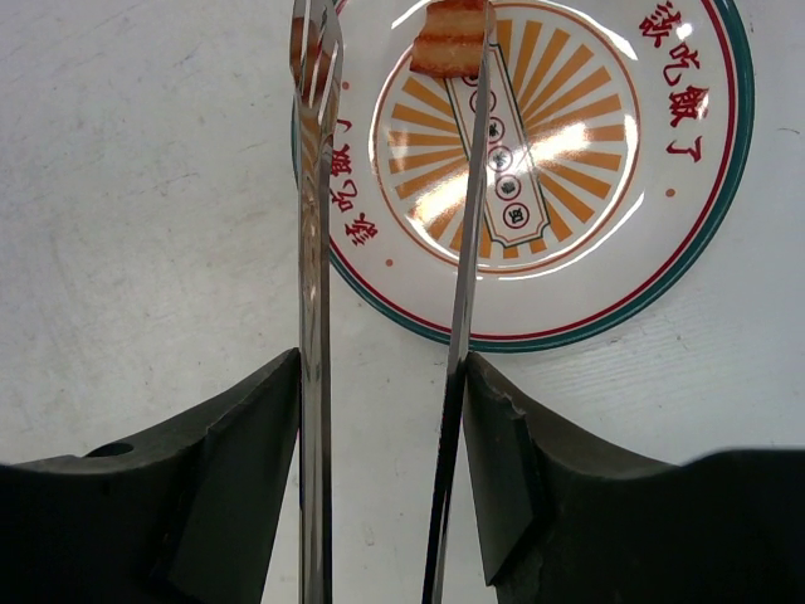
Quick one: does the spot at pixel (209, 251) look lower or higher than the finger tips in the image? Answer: Higher.
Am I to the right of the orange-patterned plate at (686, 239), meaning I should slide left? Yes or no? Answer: No.
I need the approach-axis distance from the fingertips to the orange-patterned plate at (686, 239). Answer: 7.7 centimetres.
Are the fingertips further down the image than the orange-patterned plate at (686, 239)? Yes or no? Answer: Yes.
